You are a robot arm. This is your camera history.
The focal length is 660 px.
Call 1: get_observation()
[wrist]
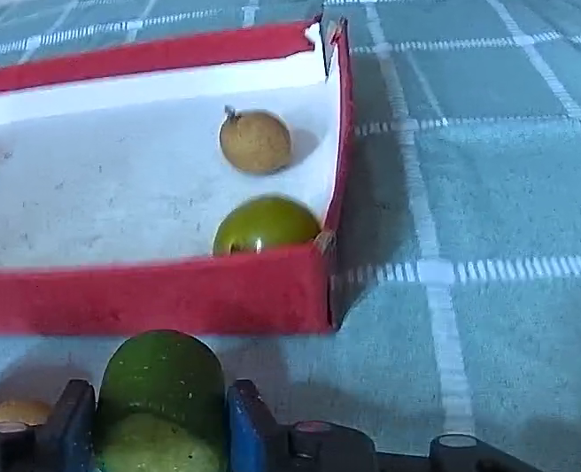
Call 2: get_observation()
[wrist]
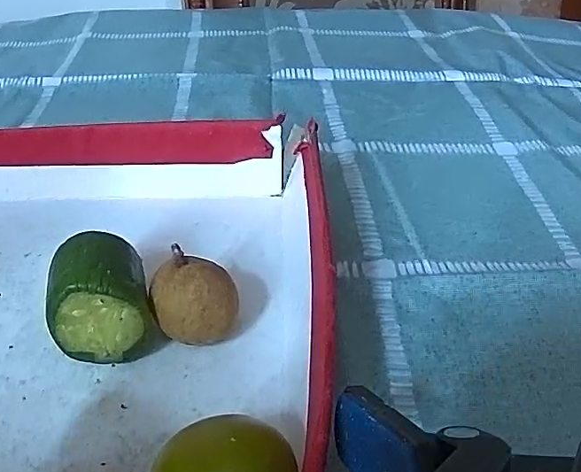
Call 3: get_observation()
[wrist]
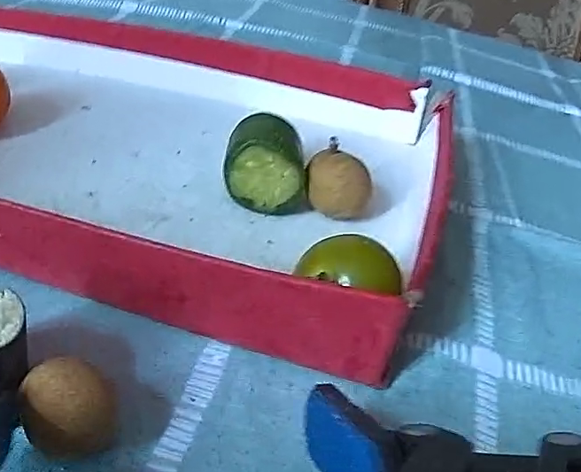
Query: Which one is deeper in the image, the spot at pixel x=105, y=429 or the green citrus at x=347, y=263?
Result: Probably the green citrus at x=347, y=263.
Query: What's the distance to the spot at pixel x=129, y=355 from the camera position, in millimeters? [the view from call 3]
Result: 193 mm, roughly.
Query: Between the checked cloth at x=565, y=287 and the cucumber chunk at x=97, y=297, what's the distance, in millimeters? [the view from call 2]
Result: approx 177 mm
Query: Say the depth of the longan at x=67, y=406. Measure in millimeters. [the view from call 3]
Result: Depth: 145 mm.
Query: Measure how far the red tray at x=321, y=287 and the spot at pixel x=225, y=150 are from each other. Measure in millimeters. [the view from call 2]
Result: Close to 108 mm.
